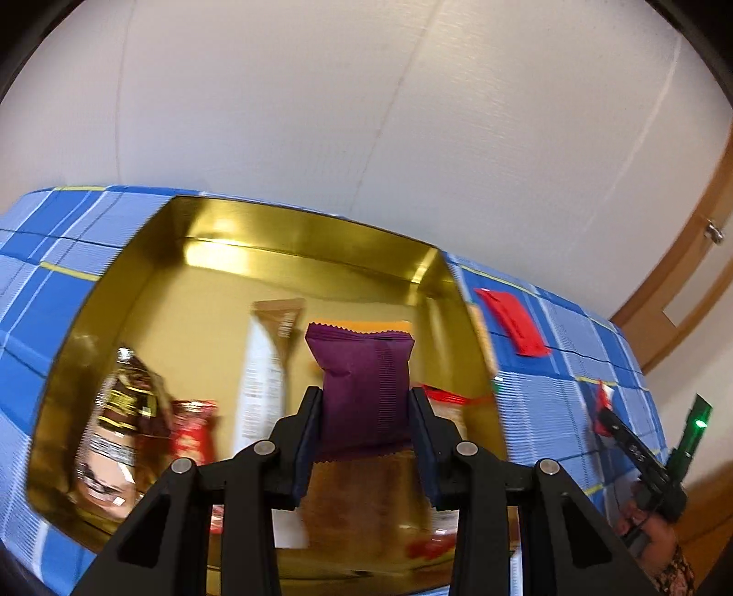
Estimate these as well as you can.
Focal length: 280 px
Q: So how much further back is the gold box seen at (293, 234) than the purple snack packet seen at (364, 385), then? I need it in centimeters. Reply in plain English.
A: 14.6 centimetres behind.
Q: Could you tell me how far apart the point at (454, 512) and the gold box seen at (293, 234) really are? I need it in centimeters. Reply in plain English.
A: That's roughly 26.4 centimetres.
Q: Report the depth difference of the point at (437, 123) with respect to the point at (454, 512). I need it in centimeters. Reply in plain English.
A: 14.4 centimetres, approximately.
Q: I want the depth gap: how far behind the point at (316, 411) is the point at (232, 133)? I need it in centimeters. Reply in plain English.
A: 17.2 centimetres behind.
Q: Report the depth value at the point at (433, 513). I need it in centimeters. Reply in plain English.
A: Around 13.7 centimetres.
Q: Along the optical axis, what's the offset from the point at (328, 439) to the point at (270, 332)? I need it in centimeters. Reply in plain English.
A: Approximately 8.4 centimetres.
